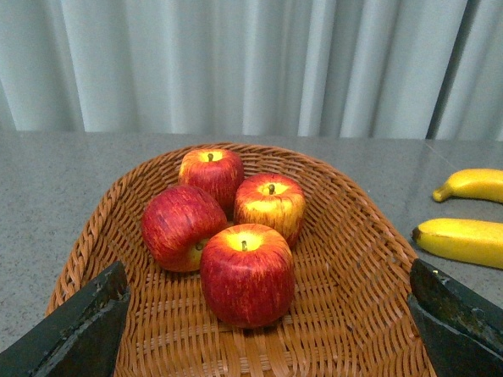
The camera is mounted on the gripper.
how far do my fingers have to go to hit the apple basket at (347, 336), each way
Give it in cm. Go 7.4 cm to the right, 14.0 cm down and 8.0 cm forward.
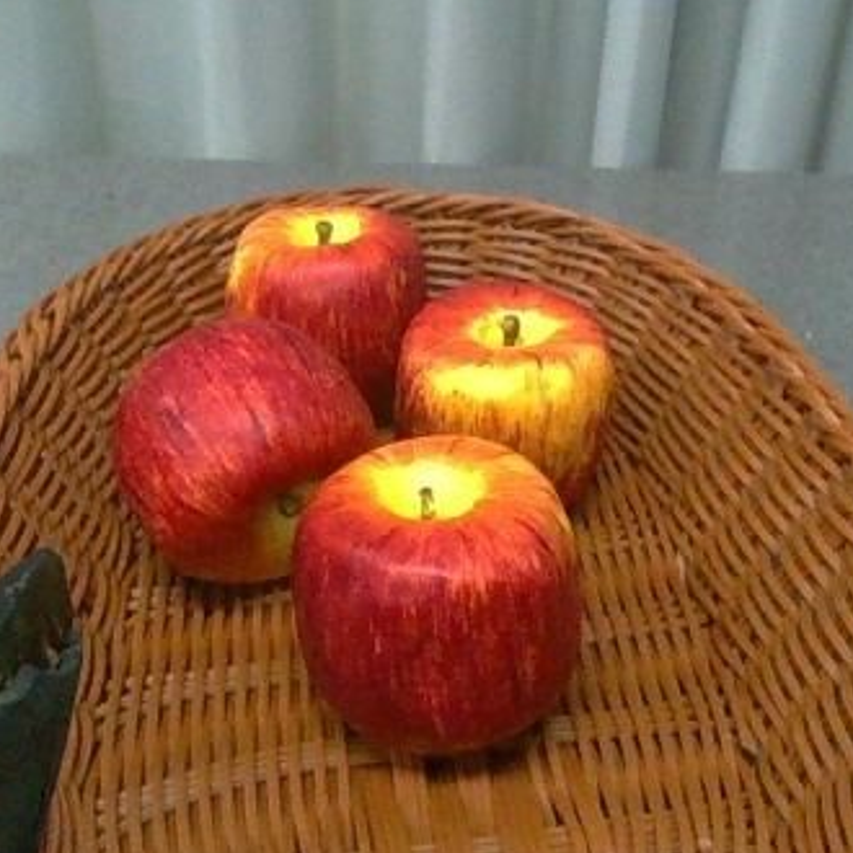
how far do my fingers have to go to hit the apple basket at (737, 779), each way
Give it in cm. Go 7.3 cm to the right, 14.0 cm down and 8.0 cm forward.
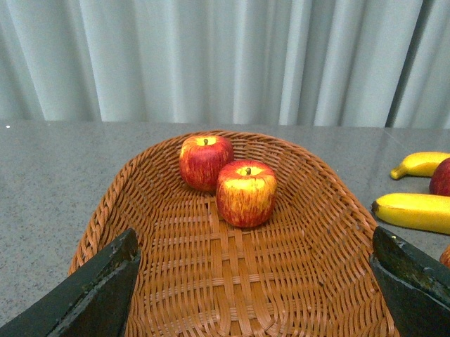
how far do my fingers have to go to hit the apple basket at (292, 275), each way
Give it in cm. Go 5.4 cm to the right, 14.1 cm down and 9.7 cm forward.
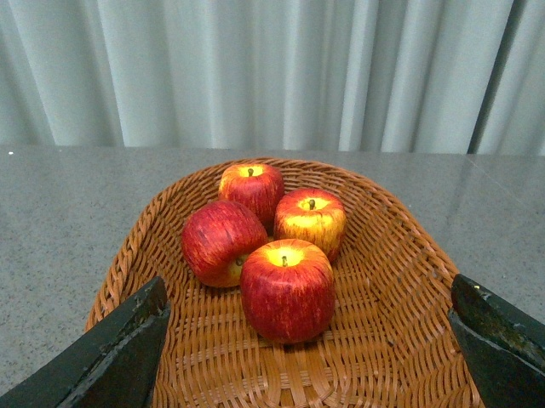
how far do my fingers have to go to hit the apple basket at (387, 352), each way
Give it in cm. Go 7.3 cm to the right, 14.0 cm down and 8.0 cm forward.
